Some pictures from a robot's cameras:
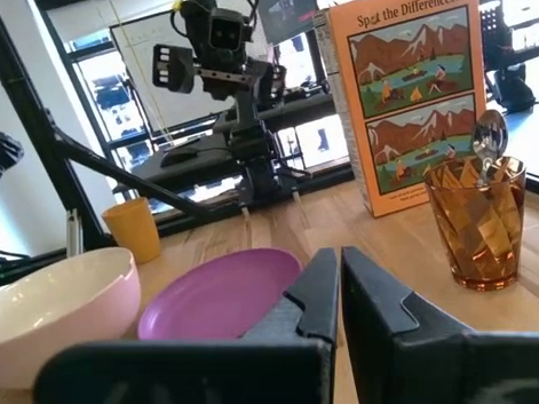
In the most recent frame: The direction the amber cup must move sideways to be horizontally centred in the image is left.
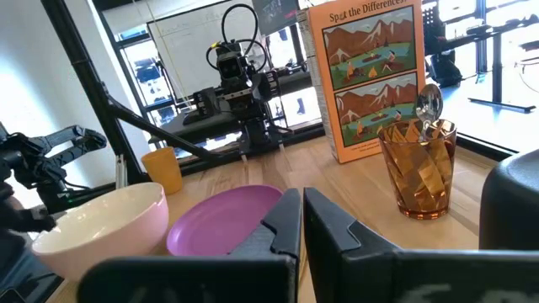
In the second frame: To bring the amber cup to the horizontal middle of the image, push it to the left.
